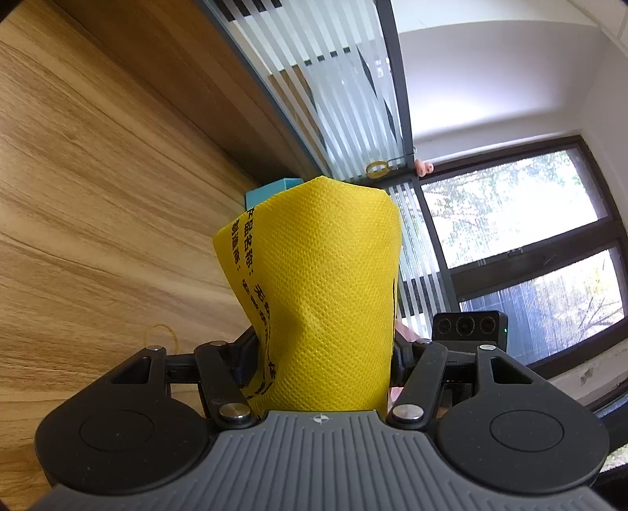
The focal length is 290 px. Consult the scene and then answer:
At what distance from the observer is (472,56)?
103.6cm

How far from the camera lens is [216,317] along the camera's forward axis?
0.379 m

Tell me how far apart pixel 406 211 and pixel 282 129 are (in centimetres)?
37.4

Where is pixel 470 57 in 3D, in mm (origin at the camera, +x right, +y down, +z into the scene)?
(722, -968, 1041)

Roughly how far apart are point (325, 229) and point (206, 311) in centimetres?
32.0

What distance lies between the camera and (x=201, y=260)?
38.5cm

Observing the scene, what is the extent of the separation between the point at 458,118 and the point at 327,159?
1.304 m

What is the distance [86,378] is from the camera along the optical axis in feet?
0.567

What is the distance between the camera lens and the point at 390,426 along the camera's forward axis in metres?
0.060

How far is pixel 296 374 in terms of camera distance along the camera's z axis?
0.277ft

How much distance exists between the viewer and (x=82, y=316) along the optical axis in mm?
189

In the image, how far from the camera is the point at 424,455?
0.047 metres

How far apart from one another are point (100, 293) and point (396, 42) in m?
0.502

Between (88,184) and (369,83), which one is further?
(369,83)

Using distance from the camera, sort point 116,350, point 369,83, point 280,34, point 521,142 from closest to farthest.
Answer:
point 116,350
point 280,34
point 369,83
point 521,142

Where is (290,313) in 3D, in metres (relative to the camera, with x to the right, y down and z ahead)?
(-0.009, 0.017, 0.090)

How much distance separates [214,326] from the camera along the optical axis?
369mm

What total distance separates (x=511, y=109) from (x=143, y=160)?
1.900 metres

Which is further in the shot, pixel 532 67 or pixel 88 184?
pixel 532 67

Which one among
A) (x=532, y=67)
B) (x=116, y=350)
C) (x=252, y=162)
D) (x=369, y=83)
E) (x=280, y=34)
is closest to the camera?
(x=116, y=350)

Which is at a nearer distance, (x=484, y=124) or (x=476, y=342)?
(x=476, y=342)

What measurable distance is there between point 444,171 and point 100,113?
178.1 cm

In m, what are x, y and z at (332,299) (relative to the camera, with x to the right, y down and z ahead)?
(0.004, 0.013, 0.089)
